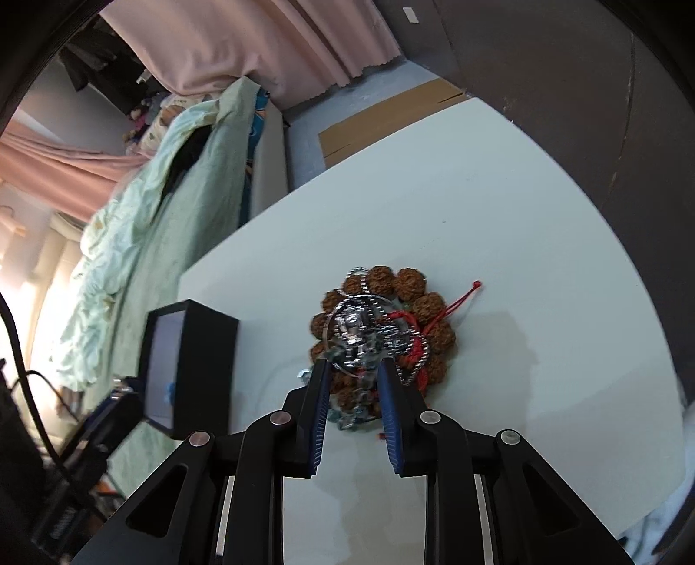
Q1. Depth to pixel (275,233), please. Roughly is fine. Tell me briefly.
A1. 25 cm.

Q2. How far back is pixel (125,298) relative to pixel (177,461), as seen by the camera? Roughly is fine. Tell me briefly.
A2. Pixel (125,298) sits 45 cm further back.

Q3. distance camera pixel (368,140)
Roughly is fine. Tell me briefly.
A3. The depth is 94 cm.

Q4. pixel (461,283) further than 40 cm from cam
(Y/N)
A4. N.

